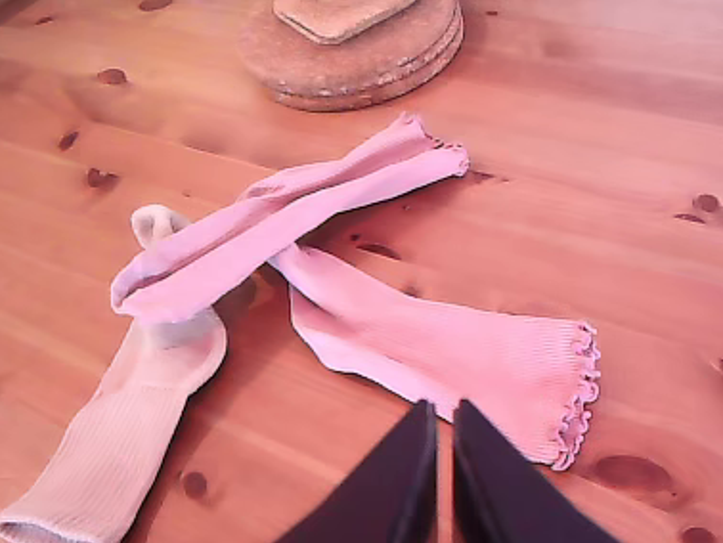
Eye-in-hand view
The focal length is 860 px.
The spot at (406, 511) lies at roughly 9.5 centimeters from the camera.
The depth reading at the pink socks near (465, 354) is 46.3 centimeters.
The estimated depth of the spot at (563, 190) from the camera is 54.6 centimeters.
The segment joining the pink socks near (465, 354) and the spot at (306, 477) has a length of 10.4 centimeters.
